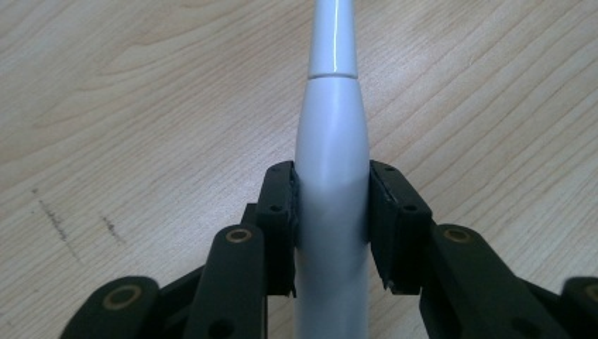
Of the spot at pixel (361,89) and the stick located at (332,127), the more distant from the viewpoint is the spot at pixel (361,89).
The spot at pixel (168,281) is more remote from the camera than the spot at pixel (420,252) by 6 centimetres.
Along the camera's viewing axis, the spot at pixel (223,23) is 15 centimetres out.
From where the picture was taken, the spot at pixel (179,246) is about 14 centimetres away.
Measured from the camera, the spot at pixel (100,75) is 15 centimetres away.
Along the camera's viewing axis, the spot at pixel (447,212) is 14 centimetres out.
